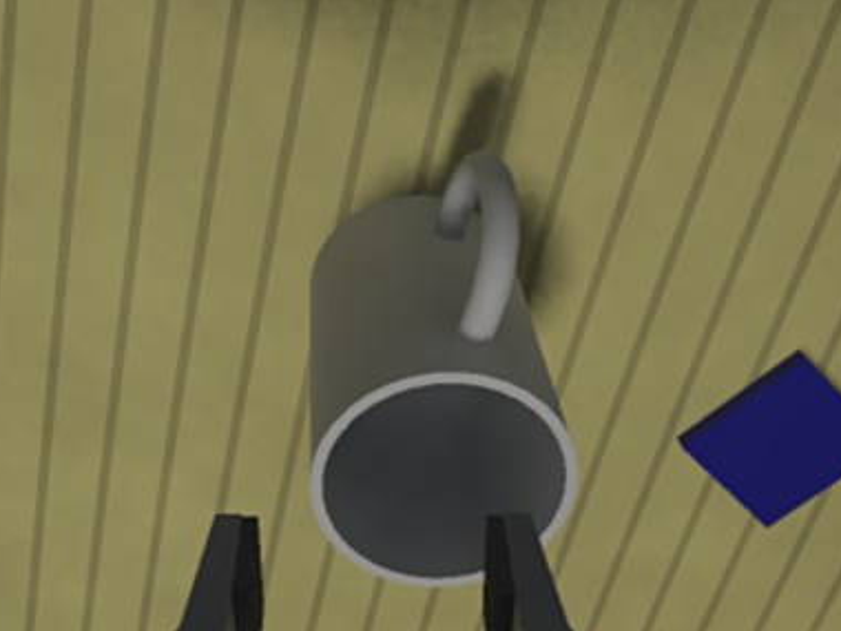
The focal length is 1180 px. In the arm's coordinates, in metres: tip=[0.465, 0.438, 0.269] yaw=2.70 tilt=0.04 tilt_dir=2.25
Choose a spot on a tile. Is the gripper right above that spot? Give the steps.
Tile: at (782, 439)
Spot straight below the gripper: (338, 69)
Gap right in the image ~ 0.157 m
Gap up in the image ~ -0.142 m
Image right, in the arm's axes = (cos(yaw), sin(yaw)) = (cos(2.70), sin(2.70)) = (-0.904, 0.427)
Image up, in the arm's axes = (-sin(yaw), cos(yaw)) = (-0.427, -0.904)
Move = gap right * image right + gap up * image up = 0.157 * (-0.904, 0.427) + (-0.142) * (-0.427, -0.904) = (-0.081, 0.195) m
Goal = tip + move = (0.465, 0.438) + (-0.081, 0.195) = (0.384, 0.633) m
Length of the move = sqrt((-0.081)**2 + 0.195**2) = 0.211 m
Lined up (within 0.02 m)? 0.211 >= 0.02, so no
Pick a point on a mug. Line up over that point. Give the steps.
Mug: at (437, 437)
Spot straight below the gripper: (338, 69)
Gap right in the image ~ 0.028 m
Gap up in the image ~ -0.111 m
Image right, in the arm's axes = (cos(yaw), sin(yaw)) = (cos(2.70), sin(2.70)) = (-0.904, 0.427)
Image up, in the arm's axes = (-sin(yaw), cos(yaw)) = (-0.427, -0.904)
Move = gap right * image right + gap up * image up = 0.028 * (-0.904, 0.427) + (-0.111) * (-0.427, -0.904) = (0.022, 0.112) m
Goal = tip + move = (0.465, 0.438) + (0.022, 0.112) = (0.487, 0.550) m
Length of the move = sqrt(0.022**2 + 0.112**2) = 0.114 m
Already lined up (within 0.02 m)? 0.114 >= 0.02, so no
